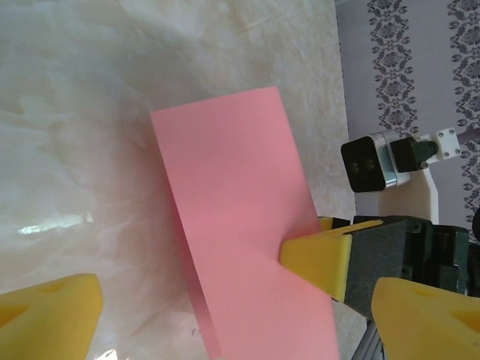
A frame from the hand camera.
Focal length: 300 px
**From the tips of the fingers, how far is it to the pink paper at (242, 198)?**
7.1 cm.

